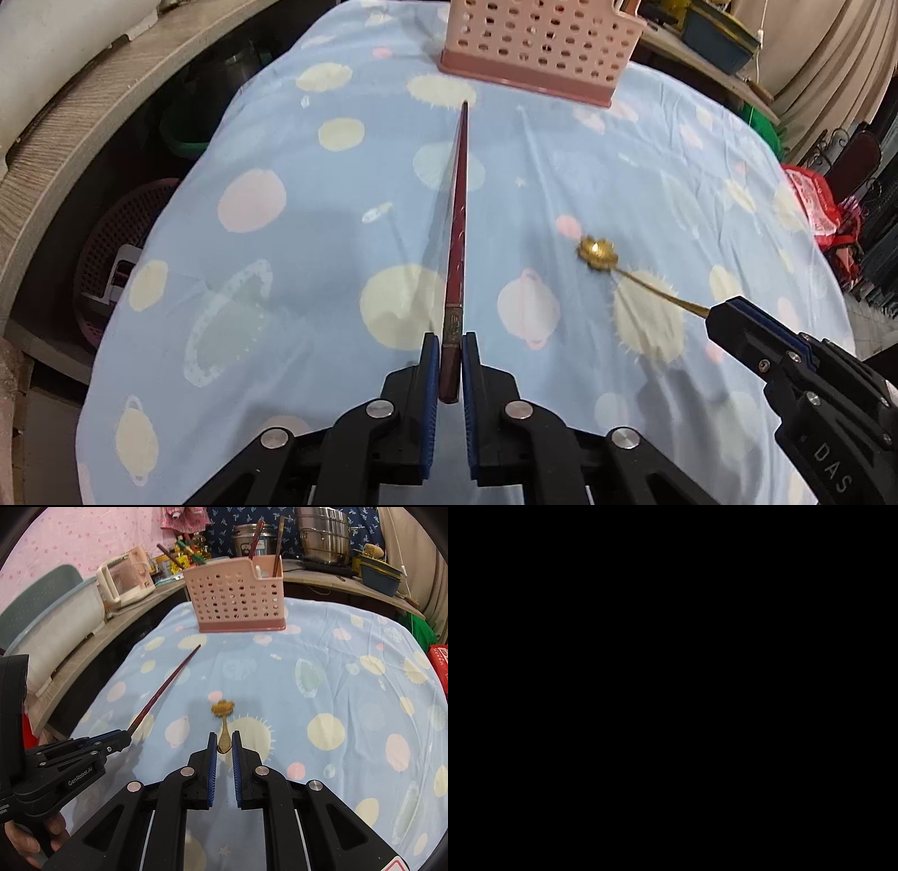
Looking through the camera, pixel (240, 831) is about twelve centimetres away.
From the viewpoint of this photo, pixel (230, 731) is nineteen centimetres away.
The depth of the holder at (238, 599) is twenty-eight centimetres.
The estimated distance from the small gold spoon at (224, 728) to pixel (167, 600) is sixty-six centimetres.
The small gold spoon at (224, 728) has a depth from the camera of nineteen centimetres.
